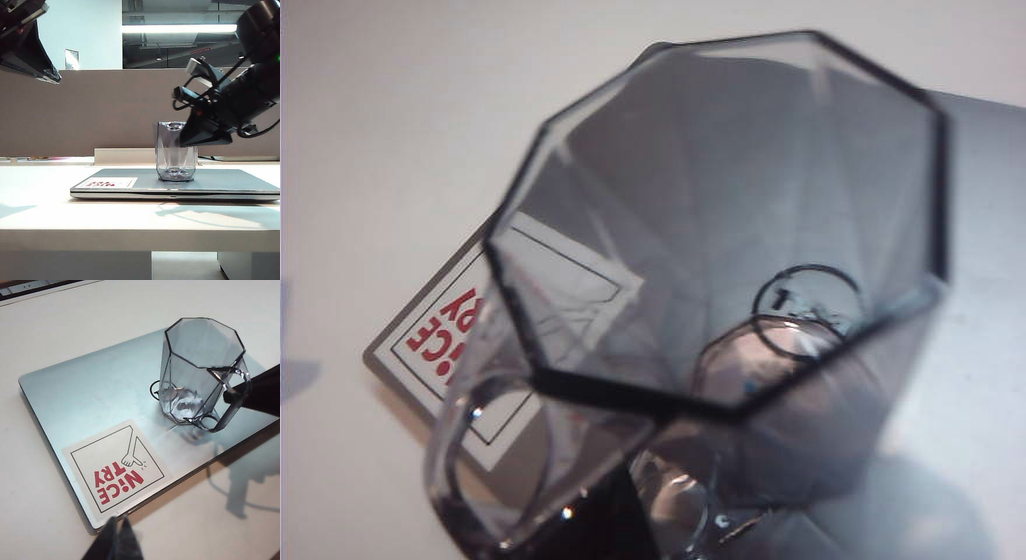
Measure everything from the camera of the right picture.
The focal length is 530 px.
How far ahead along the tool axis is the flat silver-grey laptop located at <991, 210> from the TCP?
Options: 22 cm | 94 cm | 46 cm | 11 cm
11 cm

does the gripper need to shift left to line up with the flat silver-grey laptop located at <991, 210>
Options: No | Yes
No

